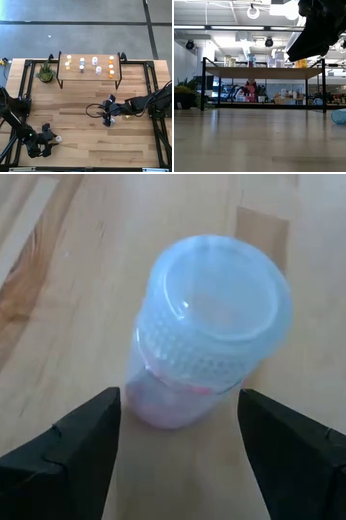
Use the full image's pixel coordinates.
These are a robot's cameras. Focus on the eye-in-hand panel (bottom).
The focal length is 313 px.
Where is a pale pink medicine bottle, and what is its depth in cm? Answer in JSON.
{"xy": [208, 327], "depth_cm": 6.3}
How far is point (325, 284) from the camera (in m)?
0.165
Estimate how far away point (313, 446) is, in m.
0.066
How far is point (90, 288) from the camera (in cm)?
13.7
